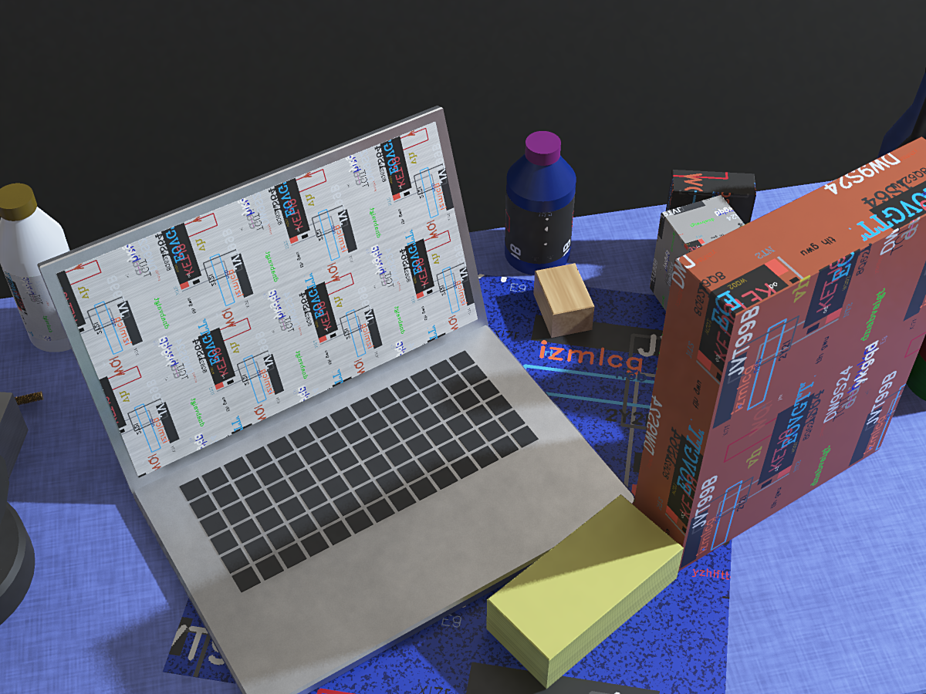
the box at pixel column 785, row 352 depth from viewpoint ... 82.5 centimeters
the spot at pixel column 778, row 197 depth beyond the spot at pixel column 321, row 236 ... 23.9 centimeters
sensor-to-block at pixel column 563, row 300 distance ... 111.1 centimeters
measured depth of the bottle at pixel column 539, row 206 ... 111.1 centimeters
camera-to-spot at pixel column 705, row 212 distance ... 109.3 centimeters
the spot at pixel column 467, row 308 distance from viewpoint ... 110.1 centimeters
